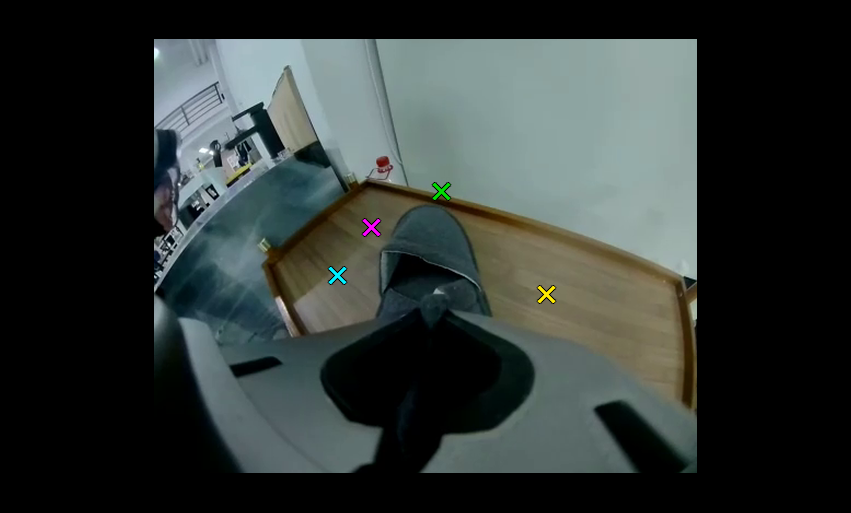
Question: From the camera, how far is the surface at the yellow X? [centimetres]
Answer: 15 cm

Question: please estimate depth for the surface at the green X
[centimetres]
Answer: 45 cm

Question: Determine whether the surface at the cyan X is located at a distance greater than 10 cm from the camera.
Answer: yes

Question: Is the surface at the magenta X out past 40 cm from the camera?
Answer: no

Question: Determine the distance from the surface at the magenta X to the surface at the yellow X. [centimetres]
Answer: 26 cm

